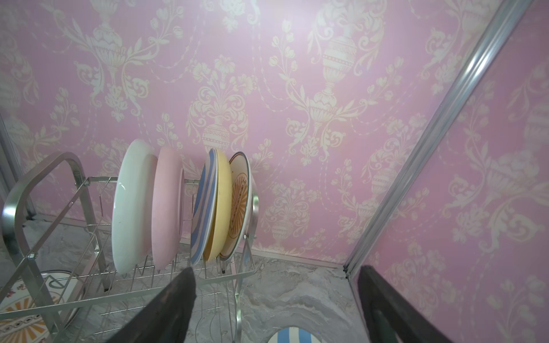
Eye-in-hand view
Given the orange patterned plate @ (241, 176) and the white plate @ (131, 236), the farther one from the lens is the orange patterned plate.
